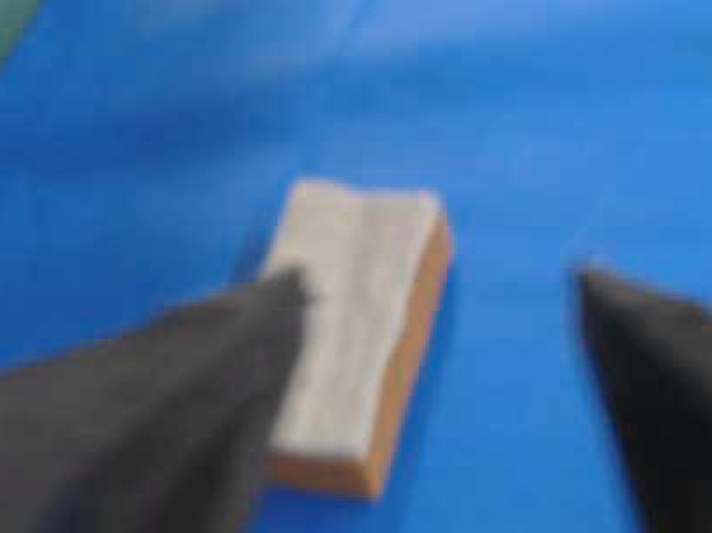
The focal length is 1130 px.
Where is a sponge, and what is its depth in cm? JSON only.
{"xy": [350, 334], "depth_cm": 35.3}
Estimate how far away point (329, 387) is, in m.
0.341
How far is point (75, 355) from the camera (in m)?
0.118
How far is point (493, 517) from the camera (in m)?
0.346
